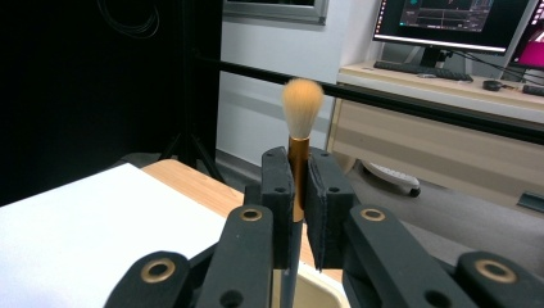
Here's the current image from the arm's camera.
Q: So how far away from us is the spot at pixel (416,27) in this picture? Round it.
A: ~141 cm.
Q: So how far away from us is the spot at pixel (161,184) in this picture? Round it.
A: ~50 cm.
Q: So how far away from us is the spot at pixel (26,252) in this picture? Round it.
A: ~34 cm.
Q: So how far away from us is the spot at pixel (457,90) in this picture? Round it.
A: ~107 cm.
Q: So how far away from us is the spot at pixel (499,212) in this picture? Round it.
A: ~166 cm.
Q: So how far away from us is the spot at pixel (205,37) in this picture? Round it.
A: ~139 cm.
